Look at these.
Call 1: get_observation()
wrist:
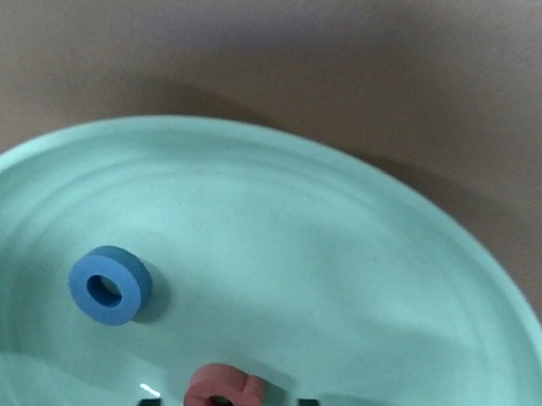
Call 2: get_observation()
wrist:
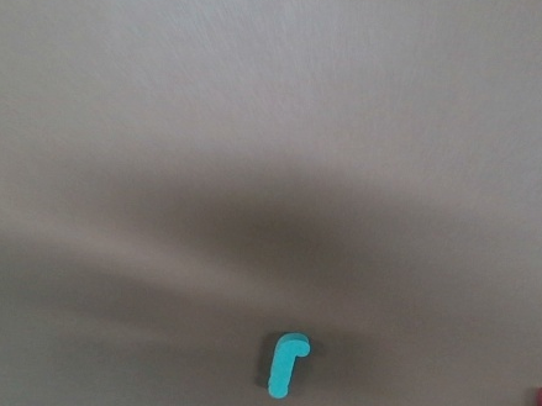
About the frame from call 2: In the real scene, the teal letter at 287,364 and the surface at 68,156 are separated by 5.4 inches, point to point.
